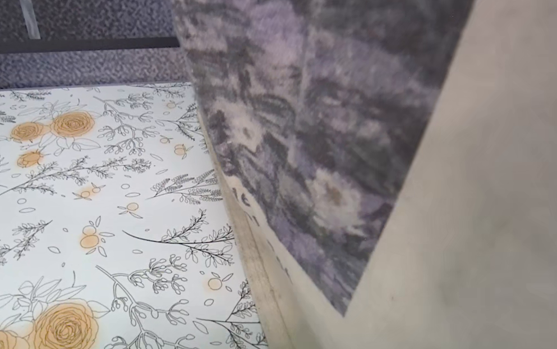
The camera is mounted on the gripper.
Prompt: What's the distance from my viewpoint to the spot at (532,303)? Roughly is fine. Spell it out.
Response: Nine centimetres.

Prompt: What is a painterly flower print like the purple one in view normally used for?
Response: It is normally used as decoration.

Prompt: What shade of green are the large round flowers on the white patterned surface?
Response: They're orange, not green.

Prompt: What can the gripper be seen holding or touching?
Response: No gripper fingers are visible, so it can't be seen holding or touching anything.

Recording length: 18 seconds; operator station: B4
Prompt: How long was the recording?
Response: The recording was 18 seconds long.

Prompt: What's the distance from my viewpoint to the spot located at (524,242)? Roughly is fine. Spell it out.
Response: Nine centimetres.

Prompt: How far from the camera would you say the spot at (309,51) is? Roughly is fine. Spell it out.
Response: Twelve centimetres.

